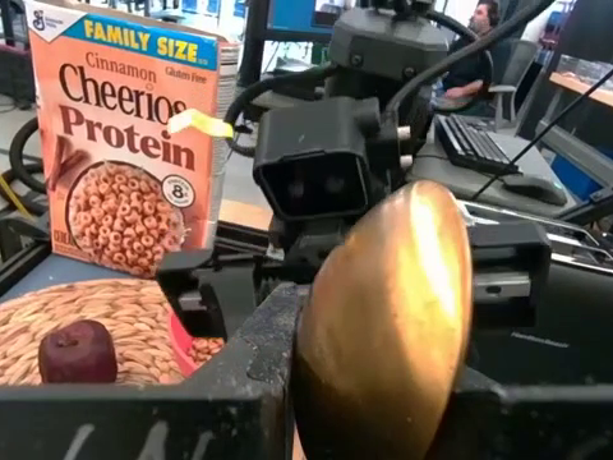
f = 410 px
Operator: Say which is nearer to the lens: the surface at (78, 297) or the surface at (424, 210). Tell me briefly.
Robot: That would be the surface at (424, 210).
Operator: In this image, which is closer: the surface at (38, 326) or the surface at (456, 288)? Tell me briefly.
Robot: It looks like the surface at (456, 288) is nearer.
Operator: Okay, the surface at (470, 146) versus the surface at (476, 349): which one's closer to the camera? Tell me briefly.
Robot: Closer: the surface at (476, 349)
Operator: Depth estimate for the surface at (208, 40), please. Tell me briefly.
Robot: The camera is 36 cm from the surface at (208, 40).
